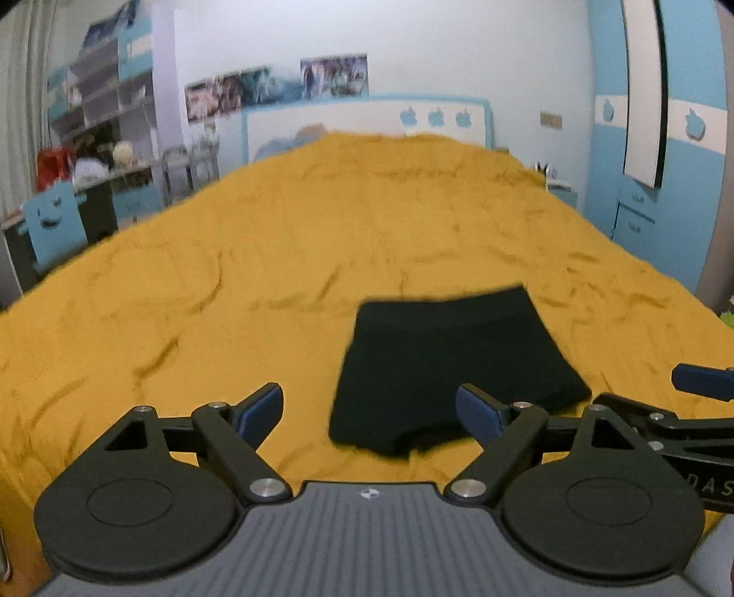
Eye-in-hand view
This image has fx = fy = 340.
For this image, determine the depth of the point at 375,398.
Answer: 0.287m.
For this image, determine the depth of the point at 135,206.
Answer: 1.543m.
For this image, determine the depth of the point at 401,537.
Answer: 0.048m.
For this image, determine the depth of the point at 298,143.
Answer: 1.888m.
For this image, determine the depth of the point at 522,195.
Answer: 0.979m.
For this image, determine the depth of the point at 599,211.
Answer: 1.619m.
